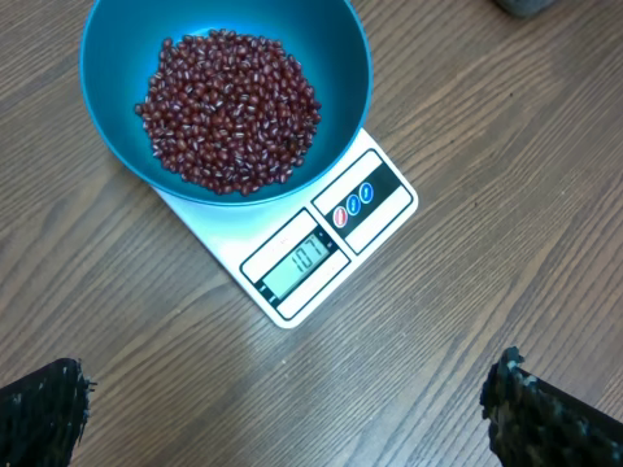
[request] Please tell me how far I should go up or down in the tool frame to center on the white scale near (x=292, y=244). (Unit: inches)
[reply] The up/down offset of the white scale near (x=292, y=244) from the tool axis, in the gripper's frame, is 2.9 in down.
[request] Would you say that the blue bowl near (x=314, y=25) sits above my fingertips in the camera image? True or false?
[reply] True.
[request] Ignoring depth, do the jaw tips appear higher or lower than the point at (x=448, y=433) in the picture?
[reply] The jaw tips are higher in the picture.
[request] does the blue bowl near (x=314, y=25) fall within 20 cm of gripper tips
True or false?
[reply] False
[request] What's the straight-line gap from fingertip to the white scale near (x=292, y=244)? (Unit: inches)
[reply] The fingertips are 8.7 in from the white scale near (x=292, y=244).
